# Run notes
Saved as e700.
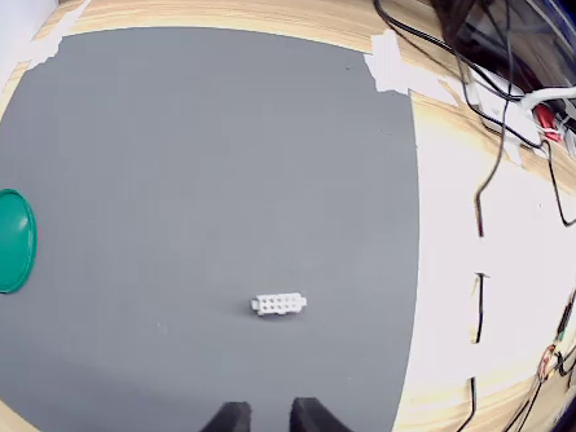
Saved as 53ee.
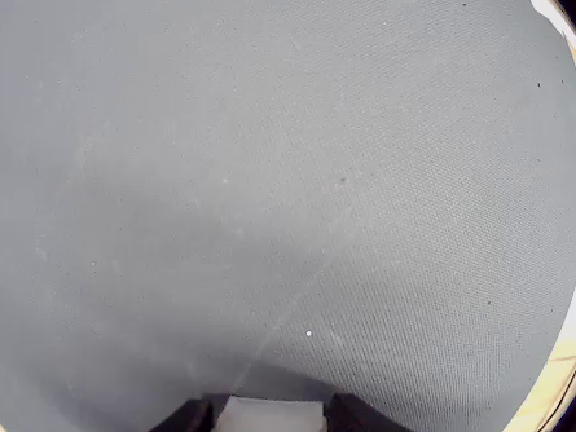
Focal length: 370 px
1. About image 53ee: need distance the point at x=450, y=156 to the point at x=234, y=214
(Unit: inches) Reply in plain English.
About 2.1 inches.
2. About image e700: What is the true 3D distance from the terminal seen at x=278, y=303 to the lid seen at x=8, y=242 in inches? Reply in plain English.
8.6 inches or so.
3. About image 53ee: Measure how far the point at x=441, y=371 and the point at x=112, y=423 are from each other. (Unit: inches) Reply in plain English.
I get 4.1 inches.
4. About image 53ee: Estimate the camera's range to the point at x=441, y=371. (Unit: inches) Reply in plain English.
3.2 inches from the camera.
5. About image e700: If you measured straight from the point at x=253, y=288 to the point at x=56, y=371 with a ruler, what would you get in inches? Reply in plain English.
They're about 6.6 inches apart.
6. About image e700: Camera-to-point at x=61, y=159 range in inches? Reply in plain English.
About 9.1 inches from the camera.
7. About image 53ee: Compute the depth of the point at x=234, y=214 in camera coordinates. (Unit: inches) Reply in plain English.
Somewhere near 3.2 inches.
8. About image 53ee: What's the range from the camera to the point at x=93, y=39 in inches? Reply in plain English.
Roughly 3.3 inches from the viewpoint.
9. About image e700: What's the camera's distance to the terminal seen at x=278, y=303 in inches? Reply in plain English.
It's about 8.0 inches away.
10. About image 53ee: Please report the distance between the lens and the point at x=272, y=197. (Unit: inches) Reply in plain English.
The camera is 3.2 inches from the point at x=272, y=197.
